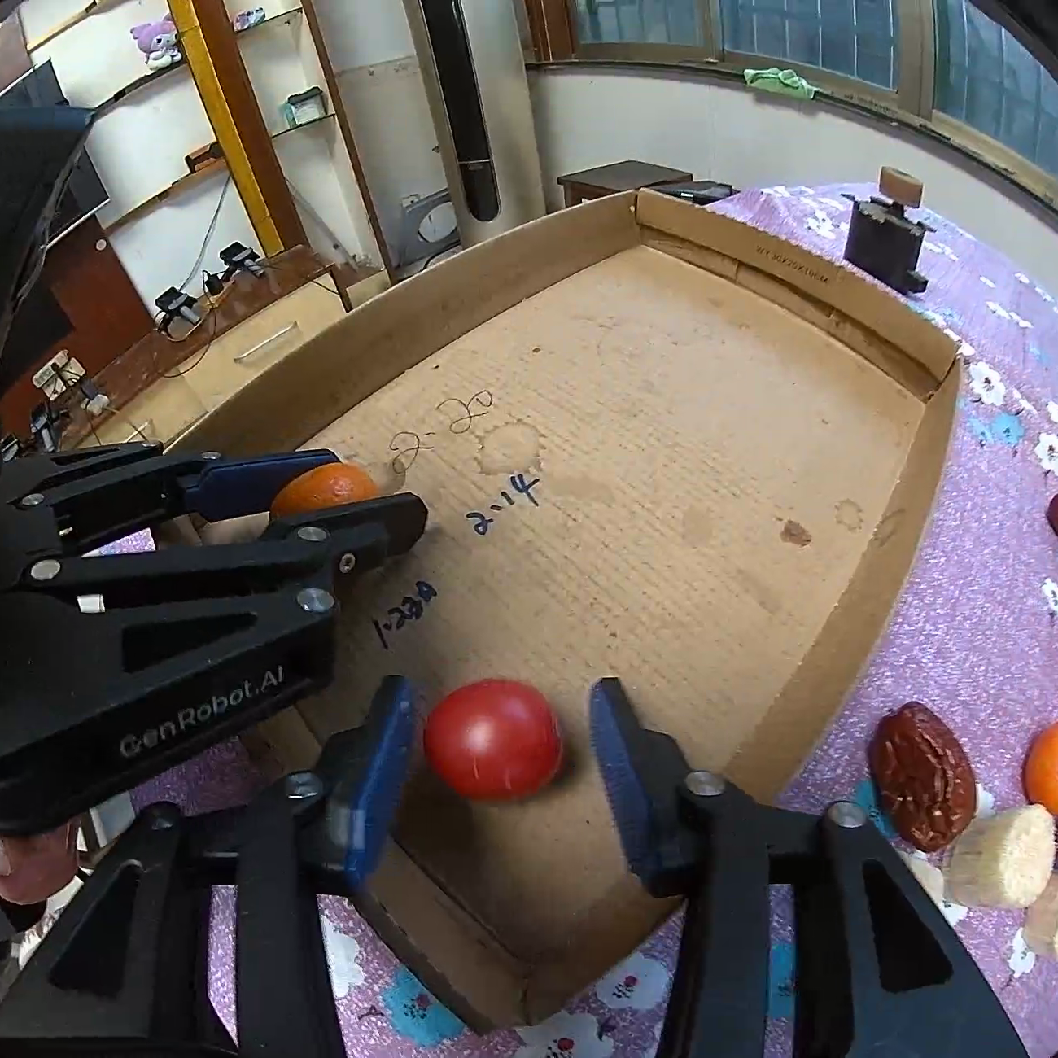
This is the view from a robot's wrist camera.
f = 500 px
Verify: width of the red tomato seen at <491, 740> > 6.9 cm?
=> Nope
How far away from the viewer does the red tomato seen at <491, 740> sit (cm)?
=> 10.3
